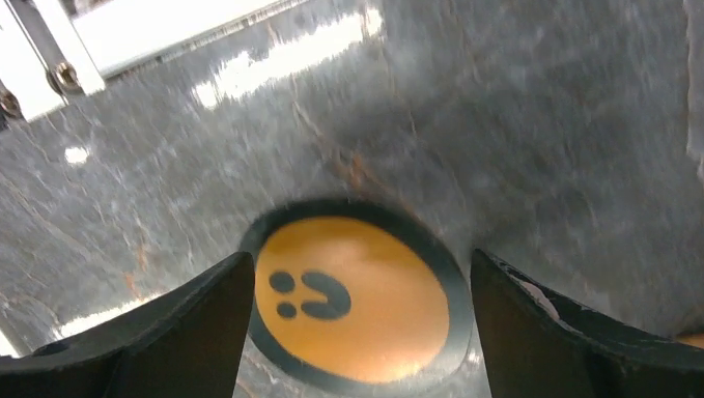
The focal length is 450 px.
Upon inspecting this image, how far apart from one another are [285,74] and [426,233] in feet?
0.222

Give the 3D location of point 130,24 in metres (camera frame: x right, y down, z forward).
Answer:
(-0.076, -0.060, 0.155)

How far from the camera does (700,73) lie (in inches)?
4.69

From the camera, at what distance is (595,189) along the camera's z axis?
13.5cm

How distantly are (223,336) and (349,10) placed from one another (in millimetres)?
96

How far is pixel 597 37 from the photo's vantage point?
0.394ft

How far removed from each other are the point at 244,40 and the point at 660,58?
0.118 meters

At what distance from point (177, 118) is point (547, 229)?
12.5 centimetres

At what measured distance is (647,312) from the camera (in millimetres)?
147

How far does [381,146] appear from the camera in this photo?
0.140 m

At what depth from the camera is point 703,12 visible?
114mm

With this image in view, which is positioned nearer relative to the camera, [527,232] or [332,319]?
[527,232]

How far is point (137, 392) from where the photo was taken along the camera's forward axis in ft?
0.242

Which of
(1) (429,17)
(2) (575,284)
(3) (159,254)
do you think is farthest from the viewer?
(3) (159,254)

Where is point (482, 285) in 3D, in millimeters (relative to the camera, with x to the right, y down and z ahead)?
(39, 26, 131)

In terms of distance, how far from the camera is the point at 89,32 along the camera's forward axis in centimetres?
15.9

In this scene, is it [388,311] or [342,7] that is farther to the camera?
[388,311]

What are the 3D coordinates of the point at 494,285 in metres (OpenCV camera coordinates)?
(0.039, 0.023, 0.120)

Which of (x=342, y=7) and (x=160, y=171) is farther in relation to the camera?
(x=160, y=171)

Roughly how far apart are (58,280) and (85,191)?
4.4cm

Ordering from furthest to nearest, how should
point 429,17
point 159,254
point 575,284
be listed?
1. point 159,254
2. point 575,284
3. point 429,17

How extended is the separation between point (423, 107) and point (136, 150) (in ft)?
0.318

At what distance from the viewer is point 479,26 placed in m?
0.124
